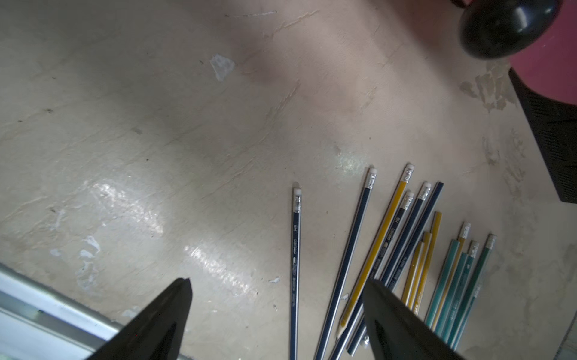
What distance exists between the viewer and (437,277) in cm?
24.1

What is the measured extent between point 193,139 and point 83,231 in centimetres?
8.6

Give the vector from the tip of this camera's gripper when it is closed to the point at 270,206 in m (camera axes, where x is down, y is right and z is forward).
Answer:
(-0.027, -0.008, 0.069)

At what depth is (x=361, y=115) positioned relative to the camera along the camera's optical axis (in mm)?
185

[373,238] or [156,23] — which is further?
[373,238]

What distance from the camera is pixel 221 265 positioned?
15.6cm

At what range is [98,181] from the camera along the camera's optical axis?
12.7 centimetres

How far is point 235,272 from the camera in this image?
0.16 metres

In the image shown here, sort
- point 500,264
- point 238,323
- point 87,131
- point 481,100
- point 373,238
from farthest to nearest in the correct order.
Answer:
1. point 500,264
2. point 481,100
3. point 373,238
4. point 238,323
5. point 87,131

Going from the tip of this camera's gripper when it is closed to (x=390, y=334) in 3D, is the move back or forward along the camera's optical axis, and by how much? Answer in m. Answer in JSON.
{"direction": "back", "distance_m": 0.020}

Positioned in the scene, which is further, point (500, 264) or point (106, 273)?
point (500, 264)

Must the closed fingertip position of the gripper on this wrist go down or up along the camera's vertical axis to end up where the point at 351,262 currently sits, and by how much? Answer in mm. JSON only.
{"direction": "down", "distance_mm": 27}

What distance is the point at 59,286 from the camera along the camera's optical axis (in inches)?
4.96

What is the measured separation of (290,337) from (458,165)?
25.2cm

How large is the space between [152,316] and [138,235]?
8.4 centimetres

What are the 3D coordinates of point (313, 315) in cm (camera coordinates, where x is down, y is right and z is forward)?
(12.2, 3.1, 18.8)

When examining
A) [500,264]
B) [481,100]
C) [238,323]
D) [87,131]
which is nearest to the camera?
[87,131]

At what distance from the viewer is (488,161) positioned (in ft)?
0.82

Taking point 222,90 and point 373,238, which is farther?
point 373,238

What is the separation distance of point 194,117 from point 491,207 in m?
0.36

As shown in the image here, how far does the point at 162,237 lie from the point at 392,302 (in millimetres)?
141

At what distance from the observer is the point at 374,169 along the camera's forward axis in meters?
0.19

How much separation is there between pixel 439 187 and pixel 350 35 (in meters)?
0.18

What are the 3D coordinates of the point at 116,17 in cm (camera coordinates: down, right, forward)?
(-9.0, -10.0, 12.3)

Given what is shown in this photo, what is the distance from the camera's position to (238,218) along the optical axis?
15.7 centimetres

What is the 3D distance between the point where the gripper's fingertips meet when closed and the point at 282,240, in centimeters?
7.5

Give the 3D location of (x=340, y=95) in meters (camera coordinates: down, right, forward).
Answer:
(-0.065, 0.052, 0.176)
